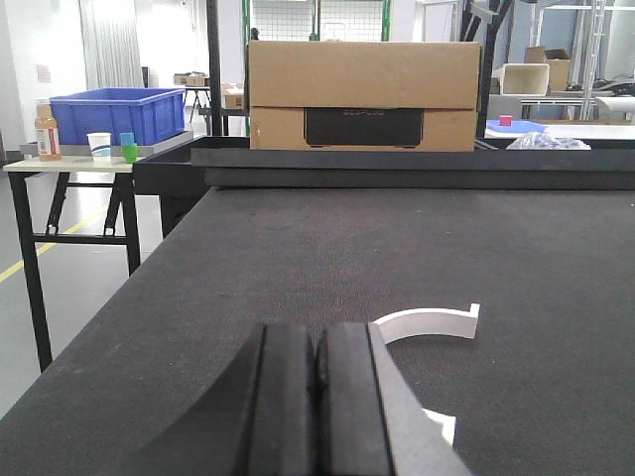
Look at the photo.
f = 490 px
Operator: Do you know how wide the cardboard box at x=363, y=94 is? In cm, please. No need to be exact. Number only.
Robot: 22
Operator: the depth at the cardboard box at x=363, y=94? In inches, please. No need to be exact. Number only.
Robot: 39
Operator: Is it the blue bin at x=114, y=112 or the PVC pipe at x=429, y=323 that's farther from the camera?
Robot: blue bin
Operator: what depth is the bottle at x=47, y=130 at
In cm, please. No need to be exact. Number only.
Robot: 148
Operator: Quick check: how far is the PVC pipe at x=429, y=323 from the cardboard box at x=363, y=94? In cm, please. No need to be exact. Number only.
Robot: 64
